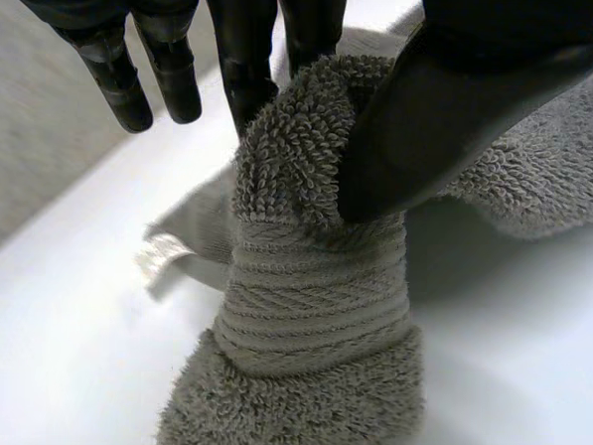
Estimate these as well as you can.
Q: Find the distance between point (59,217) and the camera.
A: 20.9 in
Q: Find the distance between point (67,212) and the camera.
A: 20.9 in
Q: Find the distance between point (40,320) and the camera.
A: 14.0 in
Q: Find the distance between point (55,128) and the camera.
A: 22.3 in
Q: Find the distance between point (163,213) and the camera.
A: 15.6 in
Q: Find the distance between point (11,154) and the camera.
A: 21.4 in
